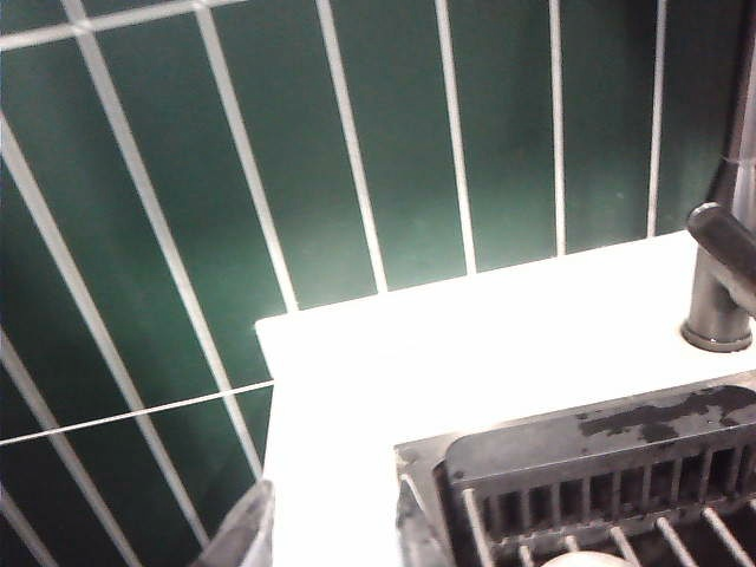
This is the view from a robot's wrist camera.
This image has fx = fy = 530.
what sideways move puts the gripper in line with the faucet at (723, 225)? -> Right 19.0 centimetres.
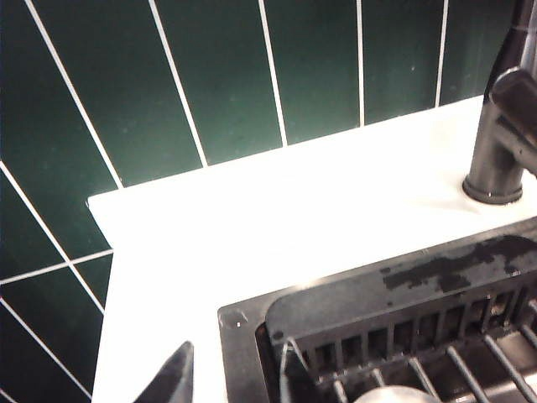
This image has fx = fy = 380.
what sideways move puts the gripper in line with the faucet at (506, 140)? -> Right 18.2 centimetres.
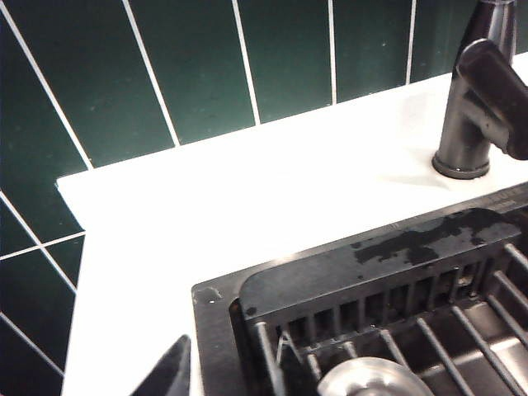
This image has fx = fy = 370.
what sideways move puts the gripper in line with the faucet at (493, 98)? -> Right 14.0 centimetres.
